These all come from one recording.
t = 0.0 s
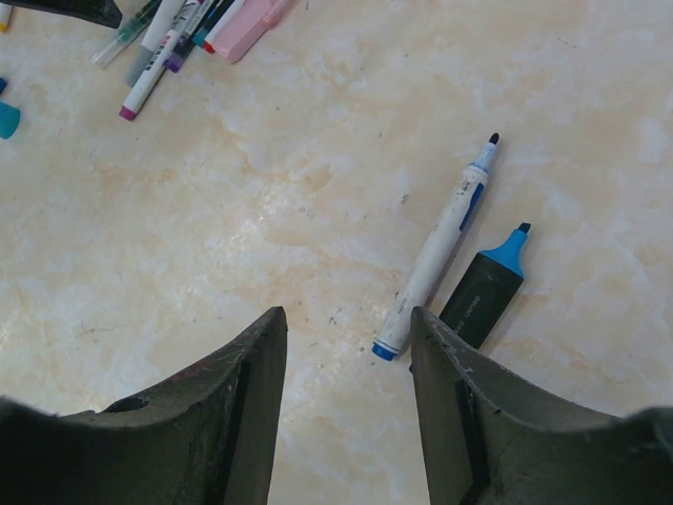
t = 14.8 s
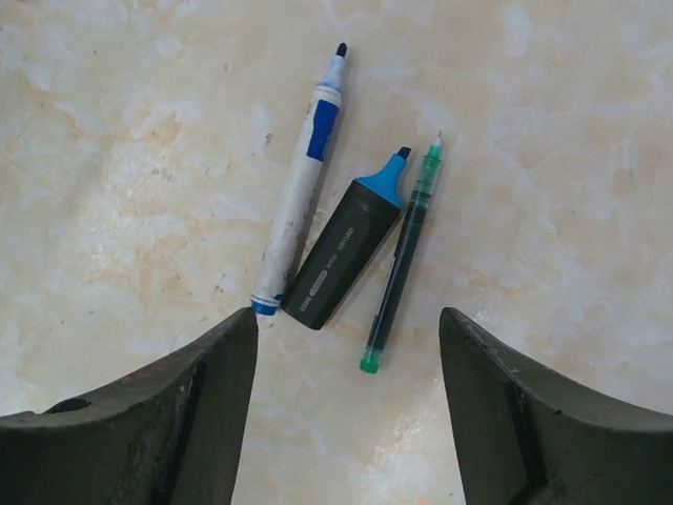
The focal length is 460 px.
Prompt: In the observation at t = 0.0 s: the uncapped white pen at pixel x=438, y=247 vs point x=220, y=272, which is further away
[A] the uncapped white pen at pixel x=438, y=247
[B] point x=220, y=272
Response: [B]

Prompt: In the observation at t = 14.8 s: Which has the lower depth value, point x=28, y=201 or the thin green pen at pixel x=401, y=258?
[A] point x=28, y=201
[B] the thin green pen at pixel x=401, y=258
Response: [B]

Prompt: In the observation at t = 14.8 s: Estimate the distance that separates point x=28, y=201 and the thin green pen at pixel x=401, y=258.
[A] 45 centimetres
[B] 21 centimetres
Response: [B]

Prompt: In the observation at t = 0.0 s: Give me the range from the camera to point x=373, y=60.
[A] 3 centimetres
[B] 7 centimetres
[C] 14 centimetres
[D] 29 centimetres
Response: [D]

